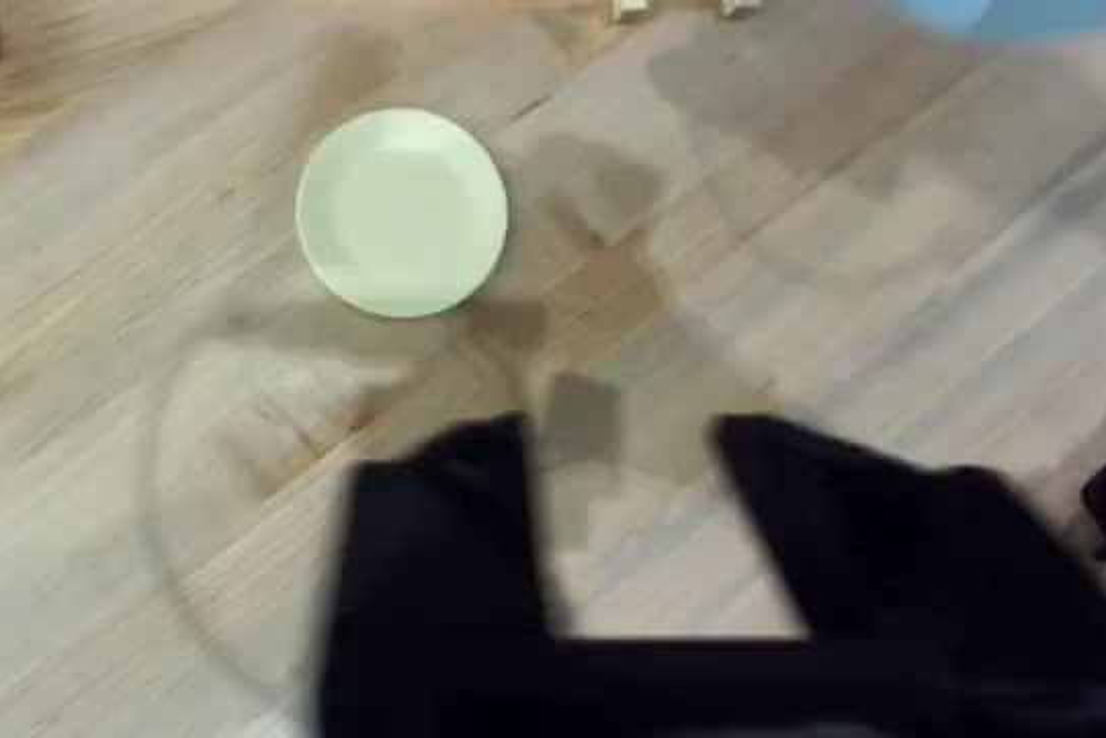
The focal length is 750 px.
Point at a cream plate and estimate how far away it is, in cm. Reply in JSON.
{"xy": [400, 187], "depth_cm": 41.1}
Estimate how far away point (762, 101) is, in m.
0.441
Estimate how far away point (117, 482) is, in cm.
39.5
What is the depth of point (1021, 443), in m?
0.452
